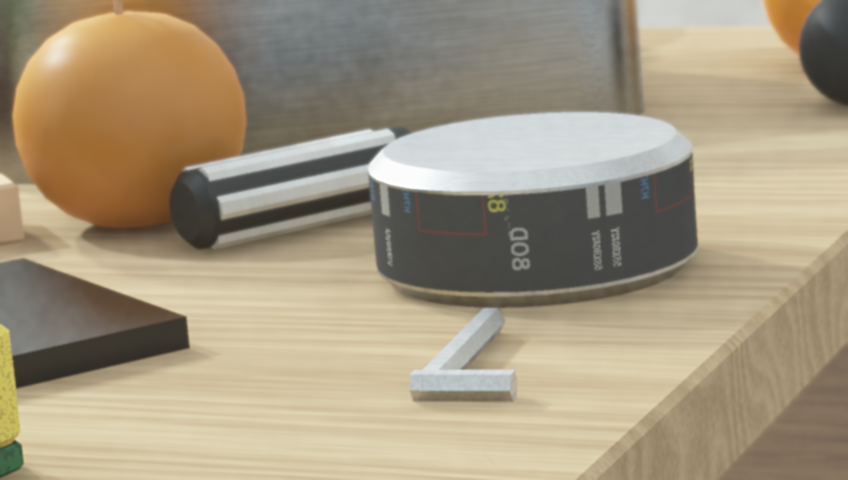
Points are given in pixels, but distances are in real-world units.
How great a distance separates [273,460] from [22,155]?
253 millimetres

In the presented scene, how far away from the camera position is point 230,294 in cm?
72.6

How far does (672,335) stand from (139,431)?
131 mm

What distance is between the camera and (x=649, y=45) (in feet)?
3.524

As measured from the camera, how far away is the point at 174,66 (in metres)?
0.790

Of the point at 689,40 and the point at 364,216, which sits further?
the point at 689,40

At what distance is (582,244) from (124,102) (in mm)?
166

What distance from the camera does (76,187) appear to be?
0.792 metres

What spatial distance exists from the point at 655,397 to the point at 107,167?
23.9 cm

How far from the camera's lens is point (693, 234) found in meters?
0.709

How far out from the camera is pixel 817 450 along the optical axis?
341.1 centimetres

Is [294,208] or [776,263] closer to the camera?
[776,263]

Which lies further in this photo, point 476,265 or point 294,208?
point 294,208

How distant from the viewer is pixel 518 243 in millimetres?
680

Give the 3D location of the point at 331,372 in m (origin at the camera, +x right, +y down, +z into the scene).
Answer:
(-0.022, 0.031, 0.643)

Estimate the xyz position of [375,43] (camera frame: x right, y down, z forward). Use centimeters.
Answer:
(-1.6, -6.5, 90.1)

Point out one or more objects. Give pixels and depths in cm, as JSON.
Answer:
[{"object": "hex key", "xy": [455, 362], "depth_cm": 62.4}]

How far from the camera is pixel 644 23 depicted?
3835 mm
